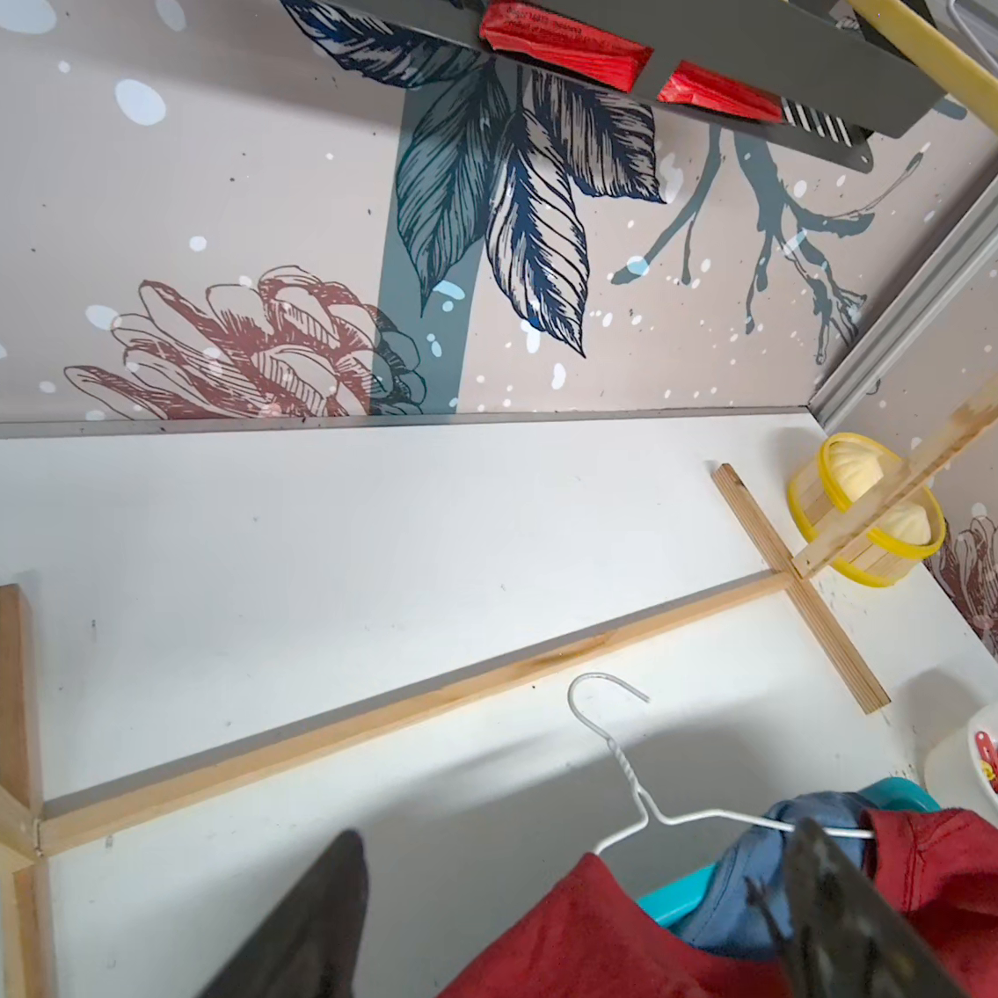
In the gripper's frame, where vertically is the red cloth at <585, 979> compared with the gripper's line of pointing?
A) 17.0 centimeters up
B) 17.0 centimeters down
B) 17.0 centimeters down
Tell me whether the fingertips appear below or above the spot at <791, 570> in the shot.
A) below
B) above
A) below
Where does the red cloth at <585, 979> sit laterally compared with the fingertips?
0.7 centimeters right.
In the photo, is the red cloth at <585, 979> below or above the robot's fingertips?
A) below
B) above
A) below
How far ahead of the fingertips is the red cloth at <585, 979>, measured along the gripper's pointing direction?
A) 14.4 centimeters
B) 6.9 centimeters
B) 6.9 centimeters
